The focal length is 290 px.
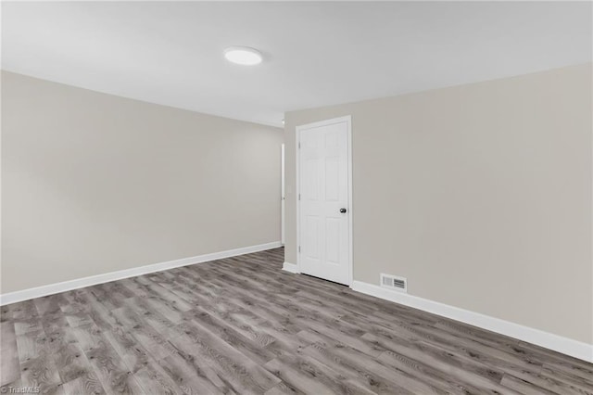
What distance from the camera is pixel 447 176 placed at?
2.94m

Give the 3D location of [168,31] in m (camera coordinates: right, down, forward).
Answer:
(-0.92, -1.19, 2.06)

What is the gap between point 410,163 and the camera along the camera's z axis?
3.20m

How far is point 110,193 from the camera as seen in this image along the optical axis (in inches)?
151

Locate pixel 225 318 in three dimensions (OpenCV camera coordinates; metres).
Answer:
(-0.70, 1.19, 2.82)

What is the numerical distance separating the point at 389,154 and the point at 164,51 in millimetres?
2502

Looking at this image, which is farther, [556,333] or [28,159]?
[28,159]

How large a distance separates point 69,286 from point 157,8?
11.3ft

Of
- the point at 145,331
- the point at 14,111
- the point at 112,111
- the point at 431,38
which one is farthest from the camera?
the point at 112,111

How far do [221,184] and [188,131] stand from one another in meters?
1.05

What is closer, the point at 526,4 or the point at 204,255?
the point at 526,4

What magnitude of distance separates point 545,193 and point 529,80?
3.27ft

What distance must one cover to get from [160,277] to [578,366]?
4436mm

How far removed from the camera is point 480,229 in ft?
9.02

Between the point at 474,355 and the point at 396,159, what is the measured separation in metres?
2.00

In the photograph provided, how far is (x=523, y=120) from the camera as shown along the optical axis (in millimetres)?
2521

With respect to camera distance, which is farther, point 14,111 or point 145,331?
point 14,111

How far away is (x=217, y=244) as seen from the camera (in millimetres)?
5039

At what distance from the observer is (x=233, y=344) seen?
2.35m

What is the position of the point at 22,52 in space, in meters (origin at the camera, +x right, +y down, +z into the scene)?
(-2.42, -1.28, 2.52)

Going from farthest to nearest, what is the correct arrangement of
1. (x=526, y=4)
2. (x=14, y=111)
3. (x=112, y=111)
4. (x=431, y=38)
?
(x=112, y=111), (x=14, y=111), (x=431, y=38), (x=526, y=4)

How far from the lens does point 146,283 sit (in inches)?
149

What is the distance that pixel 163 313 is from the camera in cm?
290
